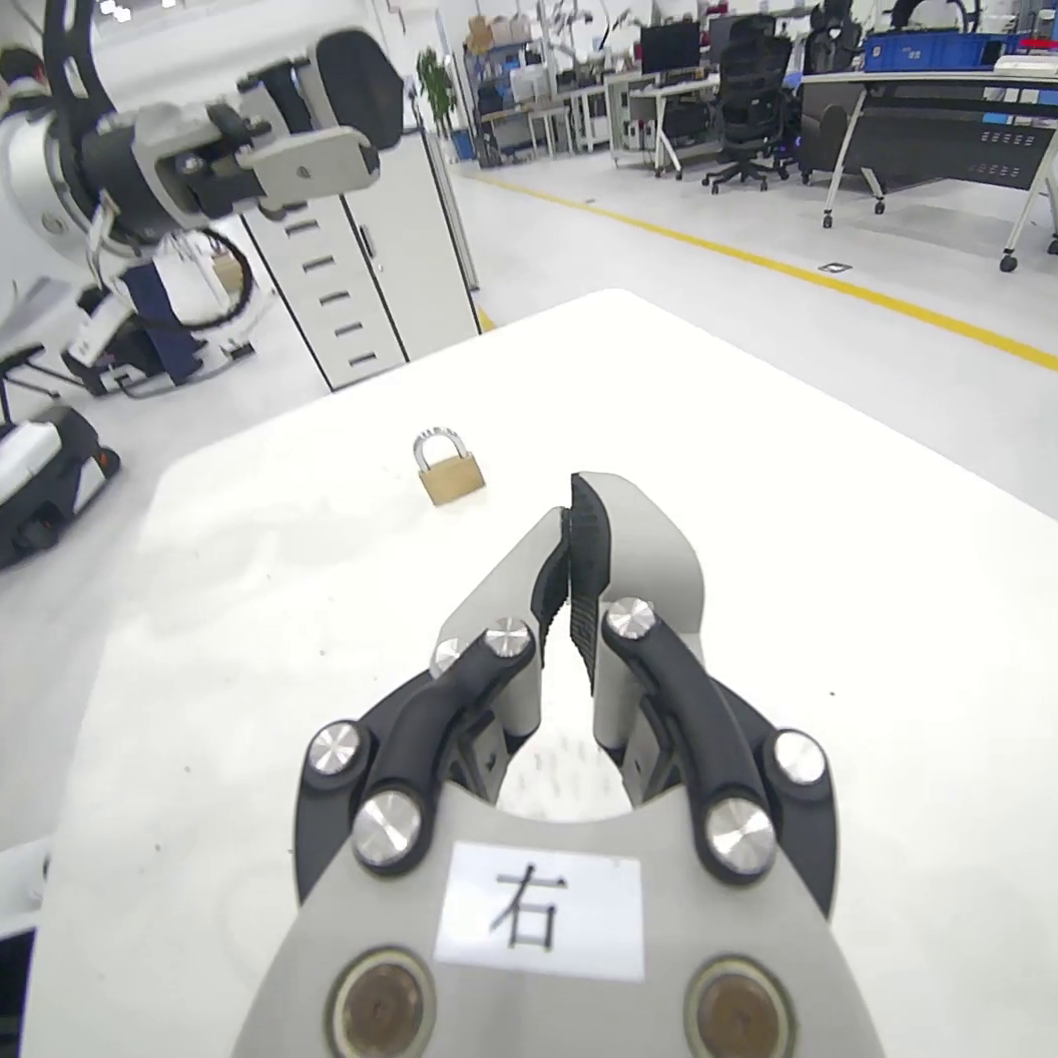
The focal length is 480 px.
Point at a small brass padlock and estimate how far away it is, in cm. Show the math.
Location: (456, 475)
Edge pixels: (420, 474), (469, 452)
Apparent size = √((469 − 420)² + (474 − 452)²) = 54 px
Real size ≈ 4.2 cm
Distance from the camera = focal length × real size / apparent size = 480 × 4.2 / 54 = 37.3 cm
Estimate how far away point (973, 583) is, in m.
0.235
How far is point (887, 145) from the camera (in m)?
2.384
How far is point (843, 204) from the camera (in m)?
2.998
